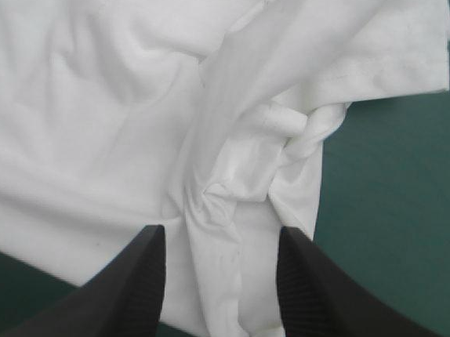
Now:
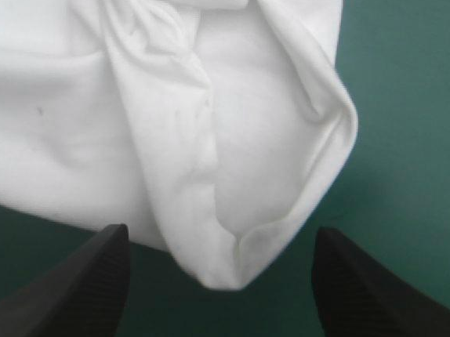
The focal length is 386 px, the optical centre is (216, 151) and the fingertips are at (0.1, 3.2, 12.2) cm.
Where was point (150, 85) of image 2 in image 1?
[207, 241]
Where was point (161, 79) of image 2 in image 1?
[214, 237]
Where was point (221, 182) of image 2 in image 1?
[240, 297]
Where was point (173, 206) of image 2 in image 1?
[215, 313]
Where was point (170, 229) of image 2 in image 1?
[213, 327]
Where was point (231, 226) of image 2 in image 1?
[247, 327]
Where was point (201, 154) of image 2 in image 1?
[233, 282]
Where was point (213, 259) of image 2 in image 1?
out of view
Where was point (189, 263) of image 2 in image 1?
out of view
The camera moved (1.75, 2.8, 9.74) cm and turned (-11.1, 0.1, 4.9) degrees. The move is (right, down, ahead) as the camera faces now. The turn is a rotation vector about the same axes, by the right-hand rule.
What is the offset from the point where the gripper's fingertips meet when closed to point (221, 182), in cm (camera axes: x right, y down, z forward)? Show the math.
Match in image 1: (240, 297)
Lens distortion: small
Corrected for the turn = (240, 297) rotated by (11.1, -0.1, -4.9) degrees = (247, 214)
Parallax in y = 214 - 182 = 32 px
Pixels from centre = 214 - 151 = 63 px
Depth = (focal length × move down - pixels from centre × move ahead) / parallax = (386 × 2.8 - 63 × 9.74) / 32 = (1080.8 - 613.62) / 32 = 467.18 / 32 = 14.6 cm
Right of the camera = (x - centre x) × depth / focal length = (221 - 216) × 14.6 / 386 = 0.2 cm
Down from the camera = (y - centre y) × depth / focal length = (182 - 151) × 14.6 / 386 = 1.2 cm
Offset = (right, down, depth) - fingertips = (0.2, 1.2, 14.6) - (0.1, 3.2, 12.2) = (0.1, -2.0, 2.4) cm
Between the fingers? no
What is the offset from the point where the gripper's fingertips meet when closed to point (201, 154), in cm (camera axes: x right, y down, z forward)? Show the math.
Match in image 1: (233, 282)
Lens distortion: small
Corrected for the turn = (233, 282) rotated by (11.1, -0.1, -4.9) degrees = (239, 201)
Parallax in y = 201 - 154 = 47 px
Pixels from centre = 201 - 151 = 50 px
Depth = (focal length × move down - pixels from centre × move ahead) / parallax = (386 × 2.8 - 50 × 9.74) / 47 = (1080.8 - 487) / 47 = 593.8 / 47 = 12.6 cm
Right of the camera = (x - centre x) × depth / focal length = (201 - 216) × 12.6 / 386 = -0.5 cm
Down from the camera = (y - centre y) × depth / focal length = (154 - 151) × 12.6 / 386 = 0.1 cm
Offset = (right, down, depth) - fingertips = (-0.5, 0.1, 12.6) - (0.1, 3.2, 12.2) = (-0.6, -3.1, 0.4) cm
Between the fingers? no
